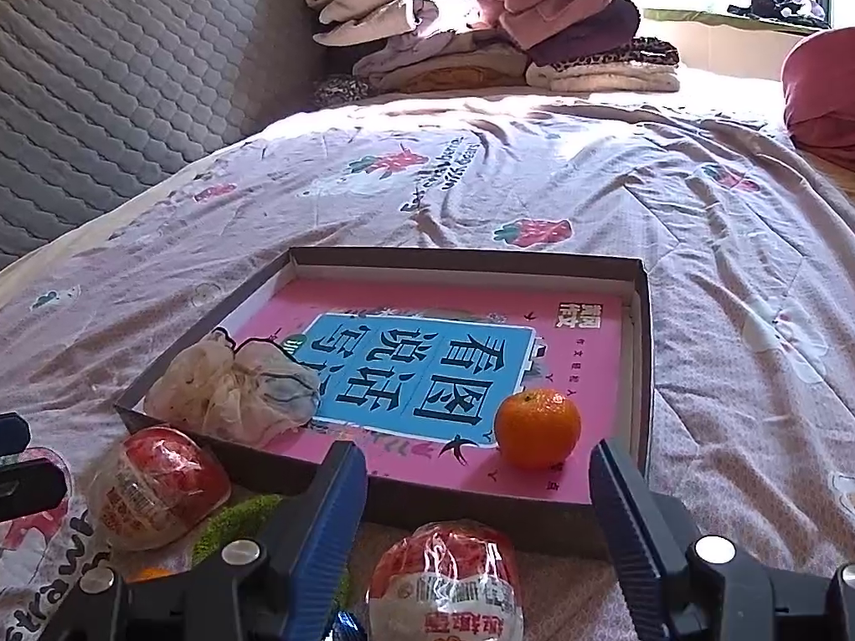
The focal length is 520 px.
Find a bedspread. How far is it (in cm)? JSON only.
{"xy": [828, 422], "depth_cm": 23.9}
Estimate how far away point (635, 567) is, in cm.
8.0
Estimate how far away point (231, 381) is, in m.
0.260
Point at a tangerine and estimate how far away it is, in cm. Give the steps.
Position in the image: (535, 422)
Edges: (495, 429), (580, 429)
Size in pixels = 580 − 495 = 85 px
Real size ≈ 4.0 cm
Depth = focal length × real size / size in pixels = 520 × 4.0 / 85 = 24.5 cm
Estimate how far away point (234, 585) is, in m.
0.064
